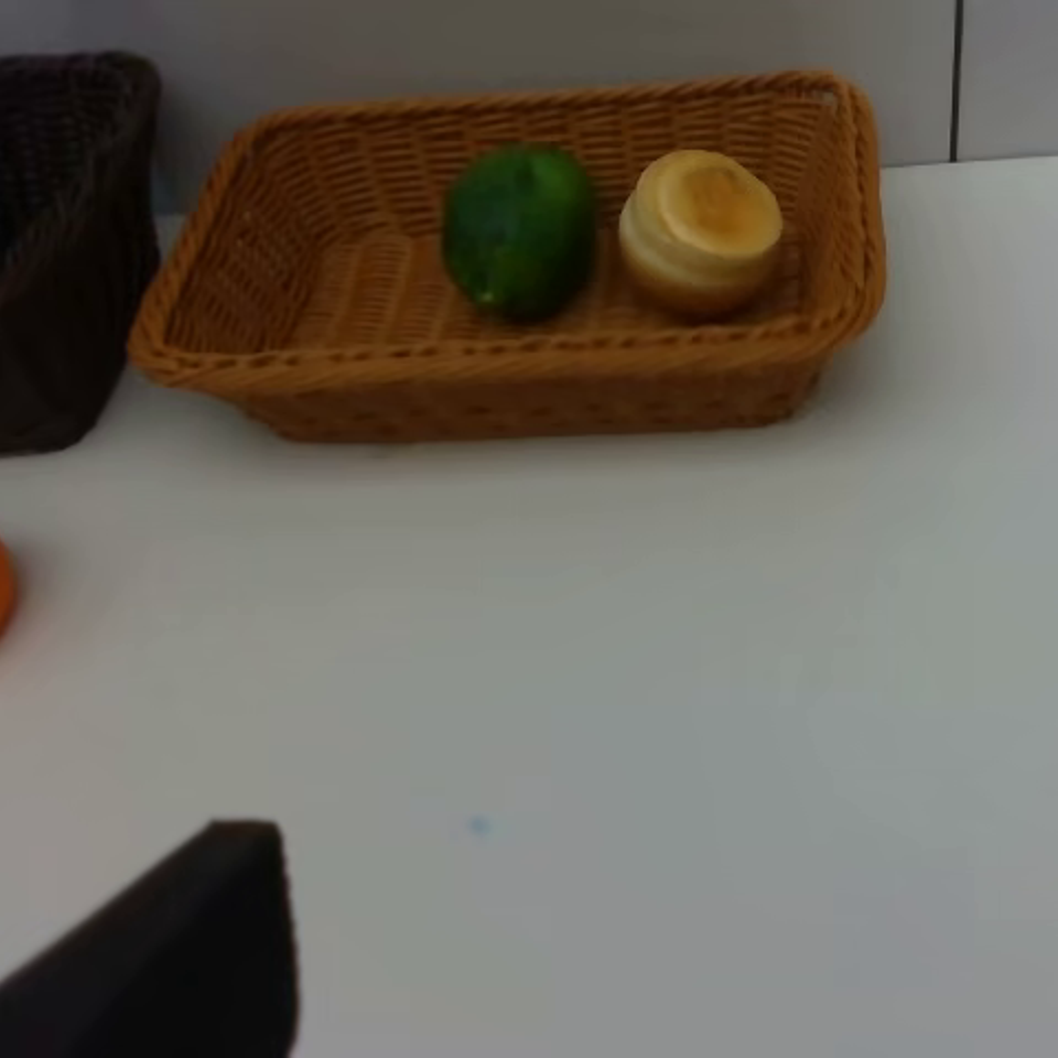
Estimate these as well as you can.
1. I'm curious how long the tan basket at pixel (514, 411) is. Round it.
29 cm
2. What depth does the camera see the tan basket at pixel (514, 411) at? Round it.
53 cm
